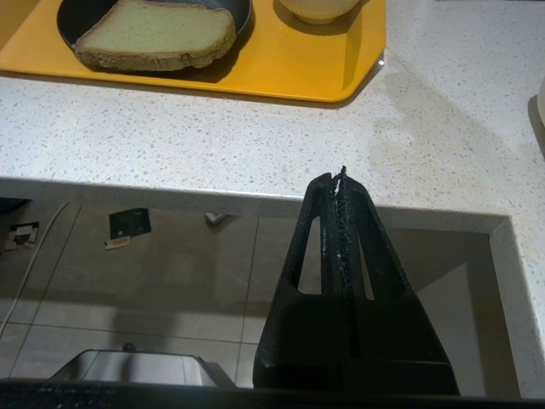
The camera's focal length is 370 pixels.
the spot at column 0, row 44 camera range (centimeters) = 39.1
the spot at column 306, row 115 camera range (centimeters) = 35.1
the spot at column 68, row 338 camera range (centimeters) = 109.1
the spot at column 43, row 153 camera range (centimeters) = 32.8
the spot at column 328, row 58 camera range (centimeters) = 38.3
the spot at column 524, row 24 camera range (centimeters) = 40.5
